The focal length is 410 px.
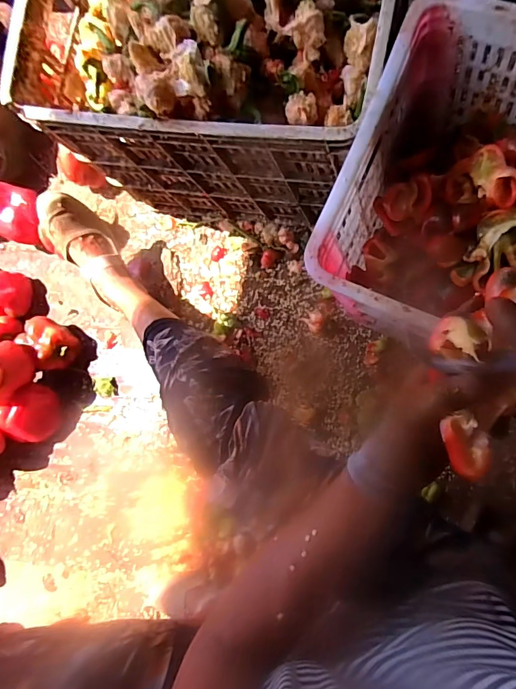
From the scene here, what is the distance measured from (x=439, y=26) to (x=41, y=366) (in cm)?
86.4

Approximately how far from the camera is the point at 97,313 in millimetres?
933

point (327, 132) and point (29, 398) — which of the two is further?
point (29, 398)

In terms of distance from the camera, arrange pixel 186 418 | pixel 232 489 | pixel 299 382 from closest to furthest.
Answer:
1. pixel 232 489
2. pixel 186 418
3. pixel 299 382

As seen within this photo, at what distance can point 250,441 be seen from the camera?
0.46 meters

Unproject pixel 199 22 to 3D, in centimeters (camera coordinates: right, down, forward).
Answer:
(-5.7, -38.3, 54.7)

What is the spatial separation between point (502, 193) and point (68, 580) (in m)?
1.04

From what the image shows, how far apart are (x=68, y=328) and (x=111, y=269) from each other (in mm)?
217

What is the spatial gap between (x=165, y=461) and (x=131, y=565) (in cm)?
21.8

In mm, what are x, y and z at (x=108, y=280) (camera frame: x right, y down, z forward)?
(-241, -104, 788)

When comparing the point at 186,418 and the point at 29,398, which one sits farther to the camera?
the point at 29,398

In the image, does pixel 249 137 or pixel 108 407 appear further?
pixel 108 407

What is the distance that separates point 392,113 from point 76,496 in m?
0.90

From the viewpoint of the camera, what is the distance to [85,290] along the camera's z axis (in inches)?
37.37

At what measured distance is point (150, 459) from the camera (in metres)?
0.86

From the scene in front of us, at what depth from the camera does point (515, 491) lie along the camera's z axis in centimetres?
61.0

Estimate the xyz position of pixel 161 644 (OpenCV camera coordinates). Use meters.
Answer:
(-0.106, 0.360, 0.492)

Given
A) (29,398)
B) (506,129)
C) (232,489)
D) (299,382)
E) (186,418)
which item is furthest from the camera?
(29,398)

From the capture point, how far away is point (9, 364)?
2.736ft

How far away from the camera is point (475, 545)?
419mm

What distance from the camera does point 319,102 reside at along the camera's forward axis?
570 mm

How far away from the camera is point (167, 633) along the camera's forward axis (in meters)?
0.50

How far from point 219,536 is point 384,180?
0.68m
